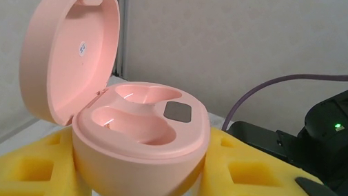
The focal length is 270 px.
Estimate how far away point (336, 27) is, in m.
0.559
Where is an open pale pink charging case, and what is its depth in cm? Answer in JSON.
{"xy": [125, 137], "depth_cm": 6.7}
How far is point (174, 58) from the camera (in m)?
0.801
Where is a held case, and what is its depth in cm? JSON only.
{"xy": [140, 170], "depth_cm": 6.0}
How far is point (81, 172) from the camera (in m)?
0.070
